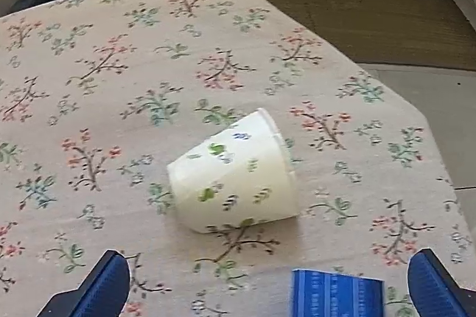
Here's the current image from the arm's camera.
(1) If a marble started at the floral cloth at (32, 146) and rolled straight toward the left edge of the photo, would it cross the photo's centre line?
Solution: No.
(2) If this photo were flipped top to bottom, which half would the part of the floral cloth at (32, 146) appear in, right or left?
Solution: Left.
